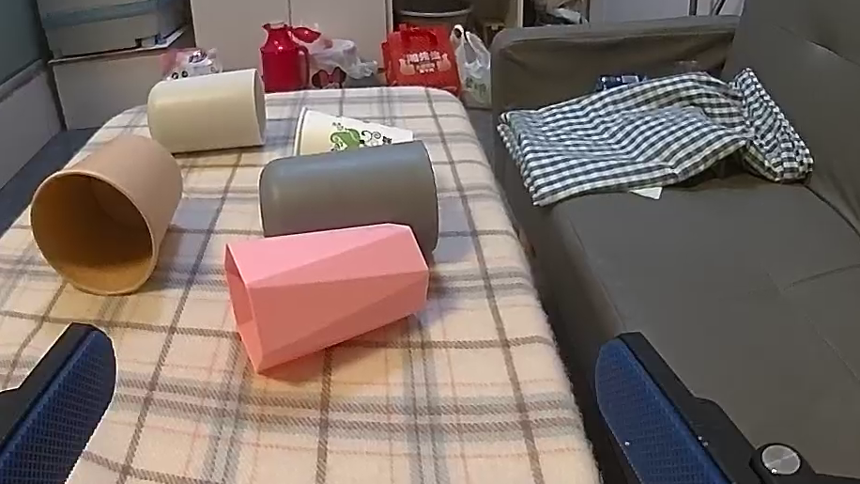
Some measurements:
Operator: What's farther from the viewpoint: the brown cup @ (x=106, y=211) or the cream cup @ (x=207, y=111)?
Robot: the cream cup
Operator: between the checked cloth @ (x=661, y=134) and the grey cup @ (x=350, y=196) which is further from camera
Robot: the checked cloth
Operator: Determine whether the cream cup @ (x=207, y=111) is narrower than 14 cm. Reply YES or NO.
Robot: YES
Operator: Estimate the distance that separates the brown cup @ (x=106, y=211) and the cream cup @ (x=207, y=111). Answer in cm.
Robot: 13.5 cm
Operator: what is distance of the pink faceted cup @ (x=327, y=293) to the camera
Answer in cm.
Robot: 27.2 cm
